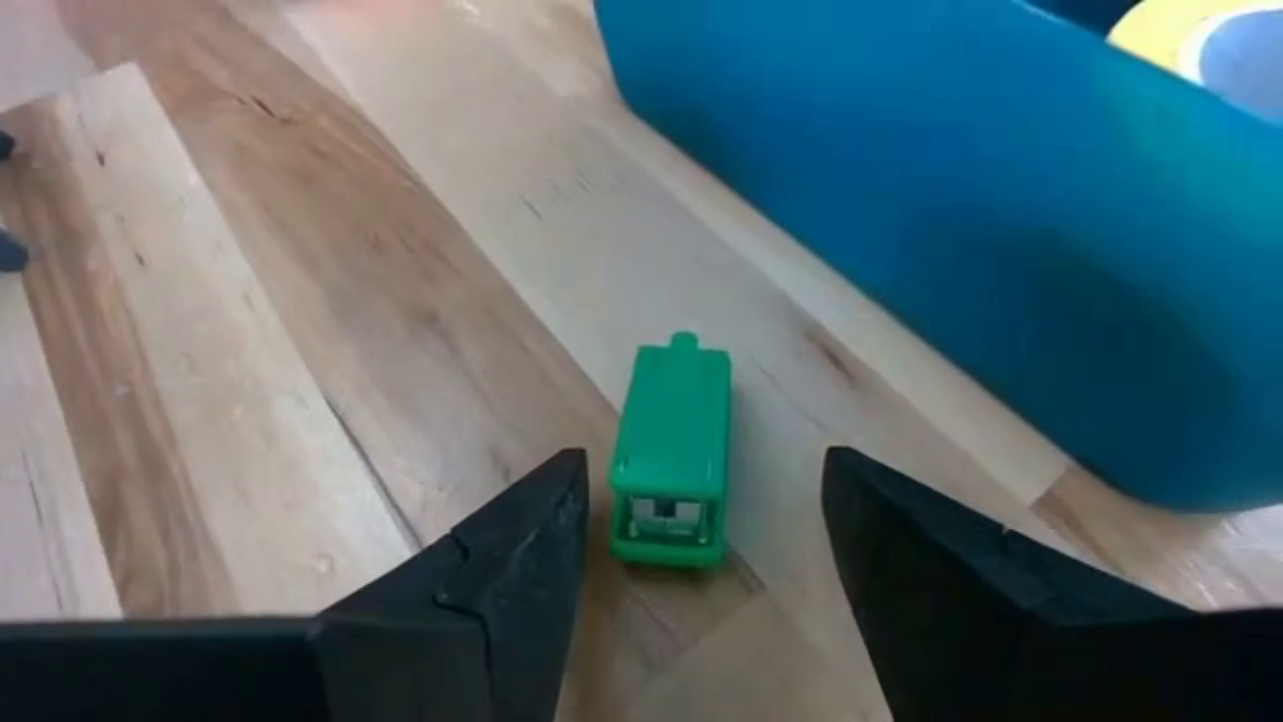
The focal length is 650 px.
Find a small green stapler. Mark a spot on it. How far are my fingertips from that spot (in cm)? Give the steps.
Where the fingertips would meet: at (717, 475), depth ≈ 10.9 cm
Small green stapler: at (672, 456), depth ≈ 10.3 cm
Forward = object depth - fingertip depth = 10.3 - 10.9 = -0.6 cm
Right of the fingertips ≈ -0.8 cm
Down from the fingertips ≈ -0.4 cm
Distance = sqrt(forward^2 + right^2 + down^2) = sqrt((-0.6)^2 + (-0.8)^2 + (-0.4)^2) = 1.1 cm
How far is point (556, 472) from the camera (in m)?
0.10
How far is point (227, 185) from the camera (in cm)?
16.6
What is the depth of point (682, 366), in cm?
11.5
